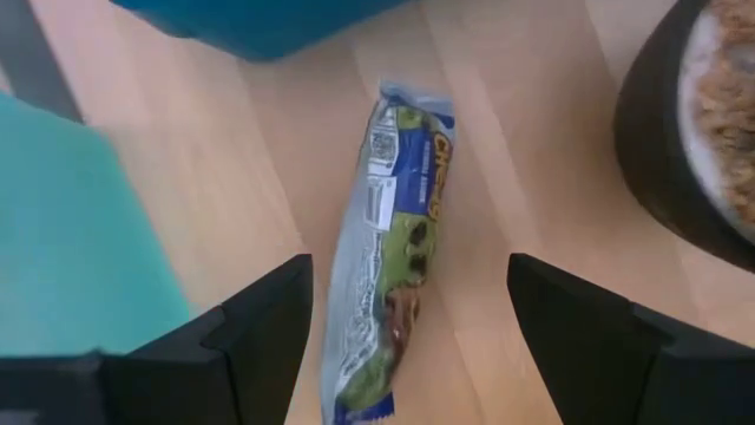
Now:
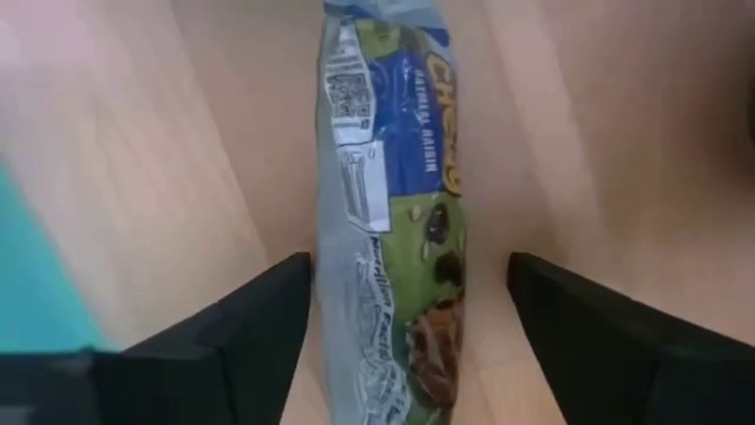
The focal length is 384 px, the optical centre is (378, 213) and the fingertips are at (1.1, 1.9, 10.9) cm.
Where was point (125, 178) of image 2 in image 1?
[210, 194]
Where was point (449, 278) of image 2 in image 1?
[418, 269]
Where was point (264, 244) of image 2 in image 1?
[299, 230]
